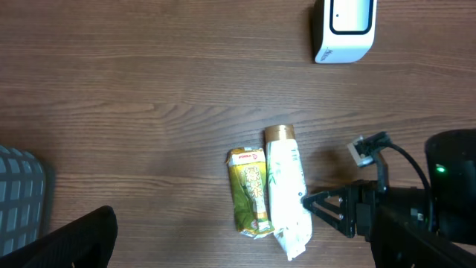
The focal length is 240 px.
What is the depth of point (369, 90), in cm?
45.1
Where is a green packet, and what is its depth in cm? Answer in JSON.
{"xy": [247, 160], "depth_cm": 37.3}
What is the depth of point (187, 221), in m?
0.393
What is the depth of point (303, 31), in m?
0.457
